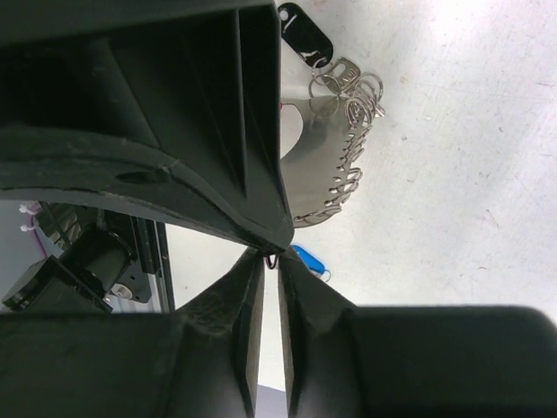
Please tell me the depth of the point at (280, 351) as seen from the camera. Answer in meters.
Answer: 0.481 meters
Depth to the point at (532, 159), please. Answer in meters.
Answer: 0.255 meters
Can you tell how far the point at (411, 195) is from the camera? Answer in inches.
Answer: 11.6 inches
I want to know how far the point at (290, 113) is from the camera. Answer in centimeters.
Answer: 27.3 centimeters
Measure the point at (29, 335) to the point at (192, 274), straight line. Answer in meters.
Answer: 0.401 meters
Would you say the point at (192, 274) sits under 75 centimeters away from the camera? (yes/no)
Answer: Yes
